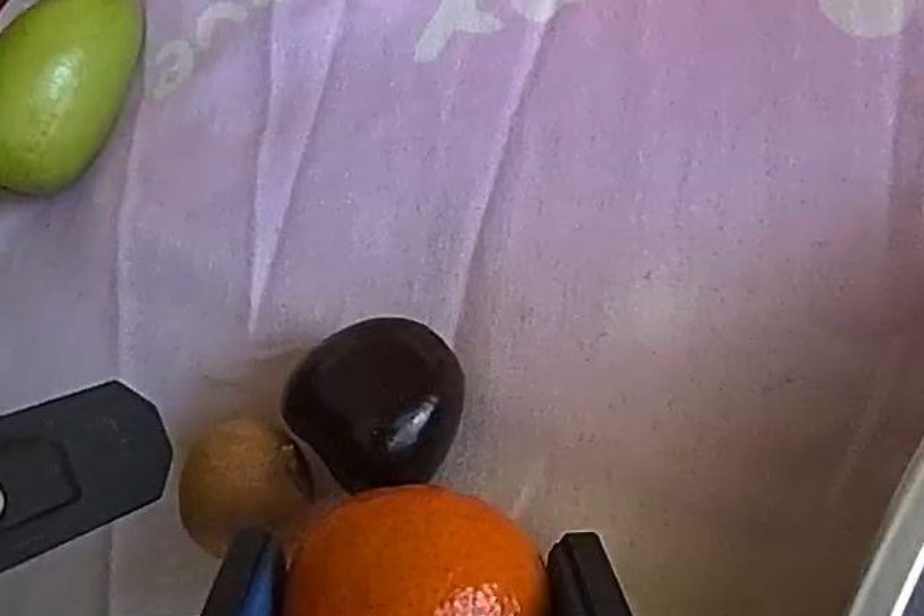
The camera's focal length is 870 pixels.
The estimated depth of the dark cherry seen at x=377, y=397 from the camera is 14.0 centimetres.
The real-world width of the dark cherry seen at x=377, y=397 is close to 2.8 centimetres.
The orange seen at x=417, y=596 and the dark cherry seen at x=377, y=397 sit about 4.1 centimetres from each other.
